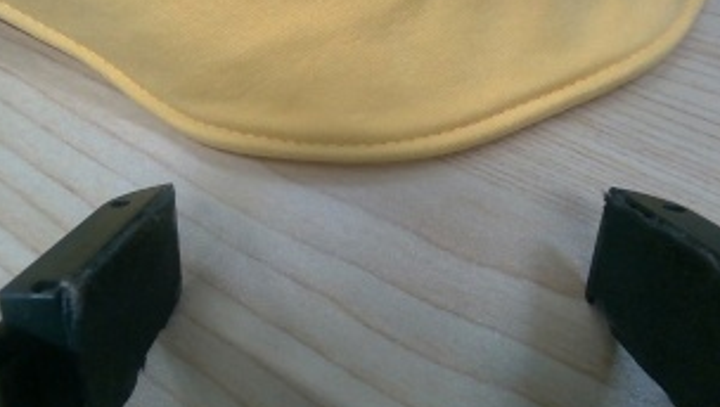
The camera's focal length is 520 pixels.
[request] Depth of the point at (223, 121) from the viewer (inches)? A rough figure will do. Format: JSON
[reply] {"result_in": 4}
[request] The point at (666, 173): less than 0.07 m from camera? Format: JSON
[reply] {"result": false}
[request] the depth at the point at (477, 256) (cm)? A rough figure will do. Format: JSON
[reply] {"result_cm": 11}
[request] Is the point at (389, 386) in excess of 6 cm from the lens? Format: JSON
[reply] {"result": true}
